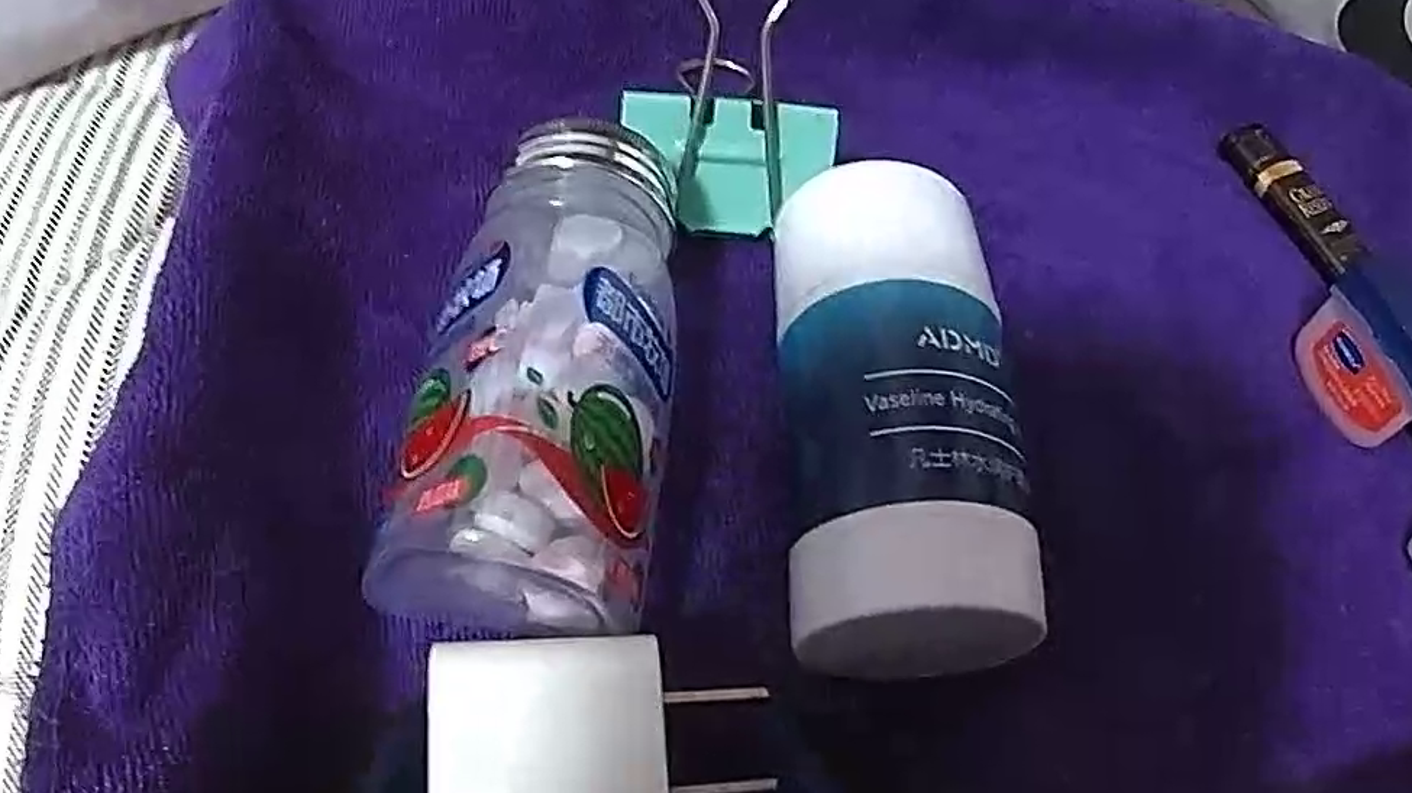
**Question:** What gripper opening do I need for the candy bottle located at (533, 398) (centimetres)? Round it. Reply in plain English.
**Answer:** Width-wise, the candy bottle located at (533, 398) comes in at 3 centimetres.

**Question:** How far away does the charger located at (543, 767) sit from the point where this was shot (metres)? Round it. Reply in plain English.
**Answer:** Looking through the camera, the charger located at (543, 767) is about 0.10 metres away.

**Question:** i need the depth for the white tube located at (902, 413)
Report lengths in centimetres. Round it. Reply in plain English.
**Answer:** Relative to the camera, the white tube located at (902, 413) sits at a depth of 11 centimetres.

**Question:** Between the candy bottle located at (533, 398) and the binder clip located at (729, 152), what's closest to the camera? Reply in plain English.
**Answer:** The candy bottle located at (533, 398) and the binder clip located at (729, 152) differ in depth, and the closer of them is the candy bottle.

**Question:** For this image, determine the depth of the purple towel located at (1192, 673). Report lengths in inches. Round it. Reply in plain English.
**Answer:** From the viewpoint of this photo, the purple towel located at (1192, 673) is 5 inches away.

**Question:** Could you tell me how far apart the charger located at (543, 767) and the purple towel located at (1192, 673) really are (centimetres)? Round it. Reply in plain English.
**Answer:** The purple towel located at (1192, 673) lies at a distance from the charger located at (543, 767) of about 12 centimetres.

